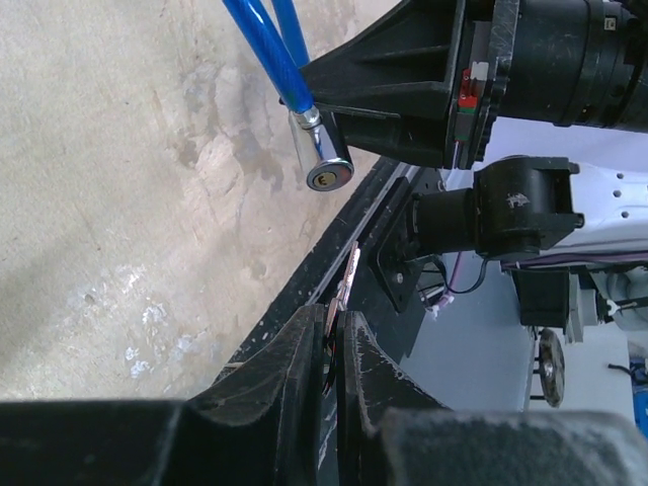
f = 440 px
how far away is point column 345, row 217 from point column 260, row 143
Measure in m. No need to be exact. About 0.11m, straight-line.
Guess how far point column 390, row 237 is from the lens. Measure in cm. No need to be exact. 40cm, roughly.
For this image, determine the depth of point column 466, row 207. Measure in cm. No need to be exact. It's about 40cm away.
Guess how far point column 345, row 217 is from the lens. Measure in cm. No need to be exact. Estimated at 36cm.
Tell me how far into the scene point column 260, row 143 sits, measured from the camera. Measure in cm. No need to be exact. 29cm from the camera.
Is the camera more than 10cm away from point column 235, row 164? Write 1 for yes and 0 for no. 1
